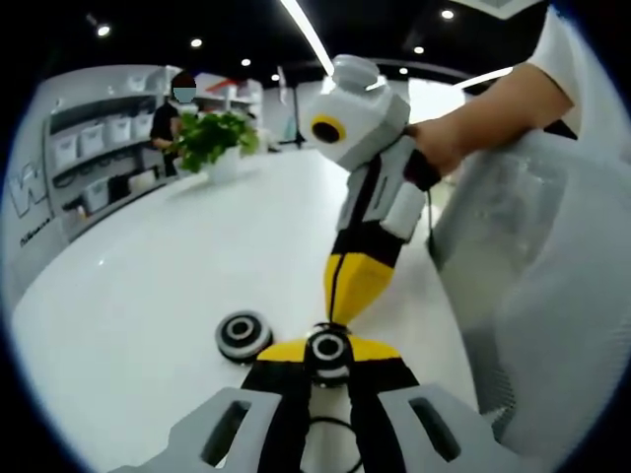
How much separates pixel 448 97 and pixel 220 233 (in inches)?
229.79

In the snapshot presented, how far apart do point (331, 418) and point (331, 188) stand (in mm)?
481

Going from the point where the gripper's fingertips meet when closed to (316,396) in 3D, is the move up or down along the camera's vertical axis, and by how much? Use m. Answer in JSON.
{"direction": "down", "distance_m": 0.038}

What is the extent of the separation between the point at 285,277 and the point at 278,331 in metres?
0.071

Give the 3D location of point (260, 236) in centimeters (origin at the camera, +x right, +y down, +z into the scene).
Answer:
(-9.2, -1.0, 30.3)

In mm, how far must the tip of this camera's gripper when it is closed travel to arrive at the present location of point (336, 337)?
13

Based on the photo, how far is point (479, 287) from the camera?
0.171m

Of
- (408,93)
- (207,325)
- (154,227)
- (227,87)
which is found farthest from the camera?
(408,93)

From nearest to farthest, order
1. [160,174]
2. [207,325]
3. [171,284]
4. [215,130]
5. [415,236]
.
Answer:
[207,325], [171,284], [415,236], [215,130], [160,174]

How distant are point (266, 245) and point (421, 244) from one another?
8.21 inches

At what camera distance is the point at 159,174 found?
2017mm

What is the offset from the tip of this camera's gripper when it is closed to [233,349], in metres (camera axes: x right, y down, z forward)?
(-0.064, 0.014, 0.004)

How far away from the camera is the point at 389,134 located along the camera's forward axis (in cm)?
13.1

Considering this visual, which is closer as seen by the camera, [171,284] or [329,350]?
[329,350]

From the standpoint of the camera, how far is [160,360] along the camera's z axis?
0.116 m

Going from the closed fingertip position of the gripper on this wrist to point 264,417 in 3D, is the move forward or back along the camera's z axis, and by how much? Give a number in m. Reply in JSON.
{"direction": "back", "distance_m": 0.071}

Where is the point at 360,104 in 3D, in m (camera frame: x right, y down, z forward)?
(0.026, -0.095, 0.122)

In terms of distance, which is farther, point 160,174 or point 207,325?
point 160,174

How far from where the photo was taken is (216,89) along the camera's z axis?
2492 millimetres

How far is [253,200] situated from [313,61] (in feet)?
16.005

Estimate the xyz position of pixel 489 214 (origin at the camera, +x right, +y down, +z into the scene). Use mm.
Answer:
(191, -32, 184)

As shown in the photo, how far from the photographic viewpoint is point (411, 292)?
0.609 feet

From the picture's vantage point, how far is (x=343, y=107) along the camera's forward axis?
12.6 centimetres

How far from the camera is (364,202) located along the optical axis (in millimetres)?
145

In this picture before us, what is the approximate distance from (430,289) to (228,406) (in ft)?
0.642

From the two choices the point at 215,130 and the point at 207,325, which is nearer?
the point at 207,325

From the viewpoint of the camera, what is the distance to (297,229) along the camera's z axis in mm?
318
